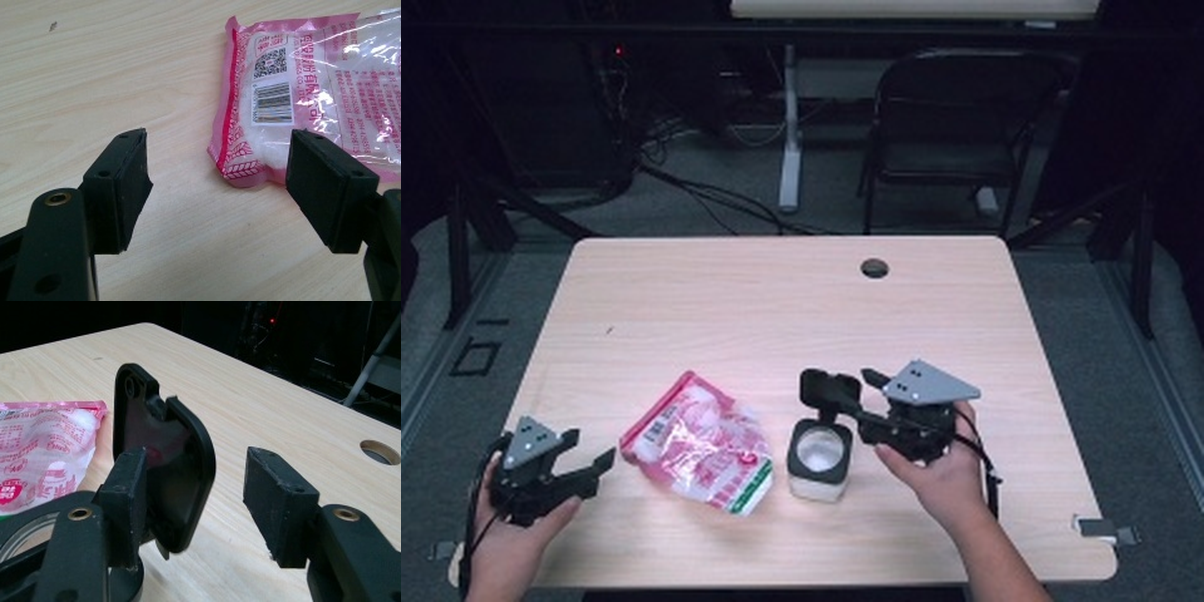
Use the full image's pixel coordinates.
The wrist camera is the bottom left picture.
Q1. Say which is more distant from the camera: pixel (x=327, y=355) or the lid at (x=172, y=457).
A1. pixel (x=327, y=355)

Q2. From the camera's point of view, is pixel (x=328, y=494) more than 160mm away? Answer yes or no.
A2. yes

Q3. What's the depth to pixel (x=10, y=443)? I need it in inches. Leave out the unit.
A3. 9.4

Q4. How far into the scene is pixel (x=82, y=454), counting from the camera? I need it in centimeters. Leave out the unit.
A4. 24.6

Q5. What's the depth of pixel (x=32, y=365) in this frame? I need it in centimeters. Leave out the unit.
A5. 41.9

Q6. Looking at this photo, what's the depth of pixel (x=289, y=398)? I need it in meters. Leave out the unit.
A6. 0.460

